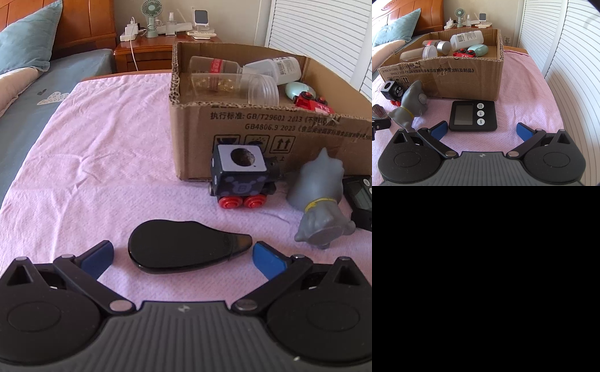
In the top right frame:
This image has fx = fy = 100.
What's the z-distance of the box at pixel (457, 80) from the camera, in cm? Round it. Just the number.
14
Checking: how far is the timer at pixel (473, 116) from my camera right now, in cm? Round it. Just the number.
15
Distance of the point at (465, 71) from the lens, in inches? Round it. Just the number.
5
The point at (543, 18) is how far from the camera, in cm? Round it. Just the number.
47
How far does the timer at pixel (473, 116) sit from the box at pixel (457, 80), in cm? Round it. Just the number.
6
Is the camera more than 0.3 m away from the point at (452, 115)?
No.
